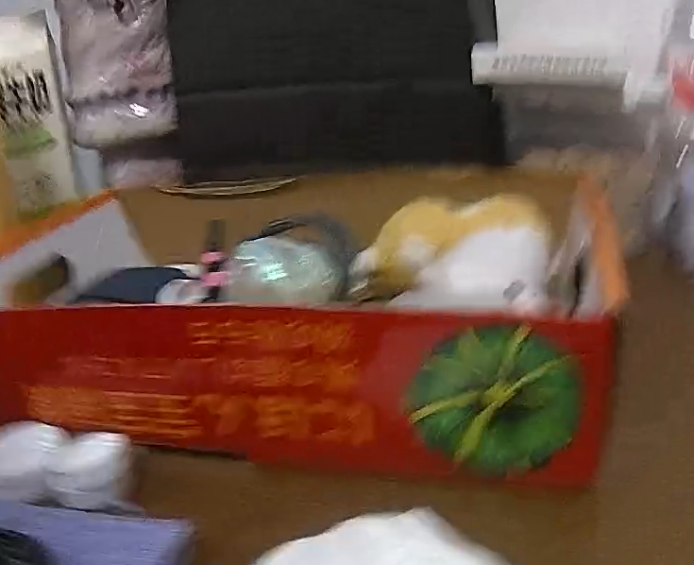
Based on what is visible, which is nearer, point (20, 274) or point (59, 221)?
point (20, 274)

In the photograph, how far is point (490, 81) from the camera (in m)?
0.427

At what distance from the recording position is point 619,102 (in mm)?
424

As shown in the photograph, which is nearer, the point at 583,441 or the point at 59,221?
the point at 583,441

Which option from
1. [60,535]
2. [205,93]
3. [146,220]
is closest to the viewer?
[60,535]

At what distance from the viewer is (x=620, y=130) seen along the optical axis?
0.440 m

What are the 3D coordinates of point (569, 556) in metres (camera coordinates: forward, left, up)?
(0.201, -0.071, -0.084)

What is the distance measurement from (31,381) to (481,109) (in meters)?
0.338

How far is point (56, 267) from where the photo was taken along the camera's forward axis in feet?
1.348

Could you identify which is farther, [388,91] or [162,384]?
[388,91]

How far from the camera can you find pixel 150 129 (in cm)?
57.0

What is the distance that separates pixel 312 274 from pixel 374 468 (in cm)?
11.6

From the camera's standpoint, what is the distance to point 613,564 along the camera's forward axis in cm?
19.5

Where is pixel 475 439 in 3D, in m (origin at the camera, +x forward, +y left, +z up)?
(0.229, -0.043, -0.052)

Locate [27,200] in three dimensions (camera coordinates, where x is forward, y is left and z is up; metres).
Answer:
(0.583, 0.282, 0.082)

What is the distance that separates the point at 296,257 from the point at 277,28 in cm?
24.9

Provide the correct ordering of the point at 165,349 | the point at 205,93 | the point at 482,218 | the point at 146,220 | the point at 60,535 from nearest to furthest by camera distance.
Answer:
the point at 60,535
the point at 165,349
the point at 482,218
the point at 146,220
the point at 205,93

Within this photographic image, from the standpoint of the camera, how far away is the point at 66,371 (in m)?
0.264

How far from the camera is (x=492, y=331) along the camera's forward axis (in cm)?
21.3

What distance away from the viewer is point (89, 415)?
0.271 meters

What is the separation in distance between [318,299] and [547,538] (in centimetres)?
15.9

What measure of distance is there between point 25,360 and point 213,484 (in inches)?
3.75

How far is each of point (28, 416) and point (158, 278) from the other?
14.4 cm
